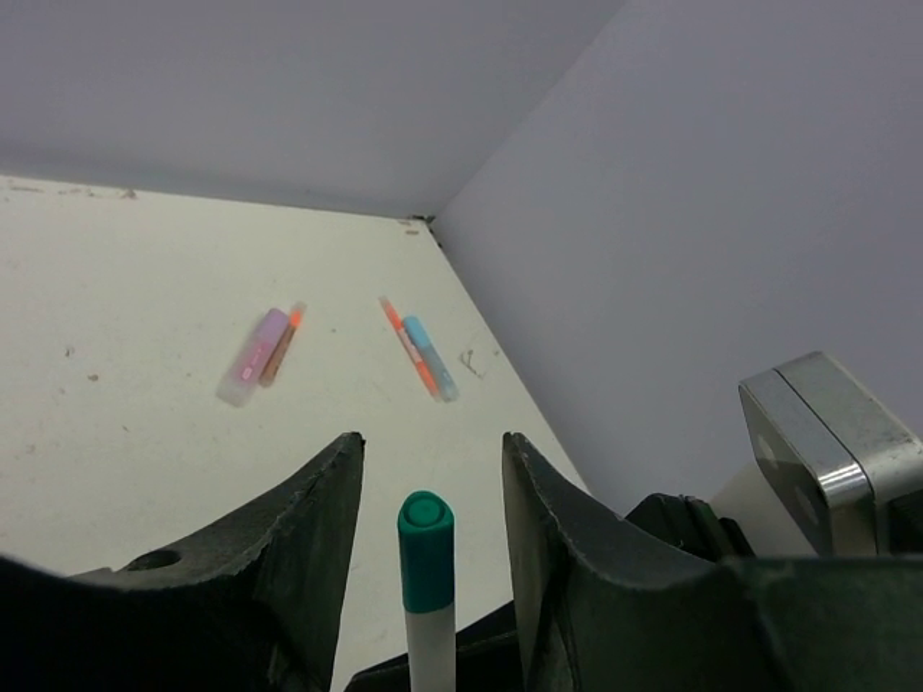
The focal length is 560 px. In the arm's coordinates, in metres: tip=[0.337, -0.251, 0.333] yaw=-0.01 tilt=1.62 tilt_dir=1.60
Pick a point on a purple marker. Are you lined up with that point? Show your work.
Purple marker: pixel (255, 356)
Where the gripper would land, going straight down: below the picture
Offset right in the picture ~ 0.003 m
Offset up in the picture ~ 0.282 m
Picture right, in the arm's axes = (cos(yaw), sin(yaw)) = (cos(-0.01), sin(-0.01)) = (1.000, -0.010)
Picture up, in the arm's axes = (-sin(yaw), cos(yaw)) = (0.010, 1.000)
Move = offset right * picture right + offset up * picture up = 0.003 * (1.000, -0.010) + 0.282 * (0.010, 1.000) = (0.006, 0.282) m
New position = tip + move = (0.337, -0.251) + (0.006, 0.282) = (0.343, 0.031) m
Length of the move = sqrt(0.006**2 + 0.282**2) = 0.282 m
Lined up (within 0.02 m)? 0.282 >= 0.02, so no
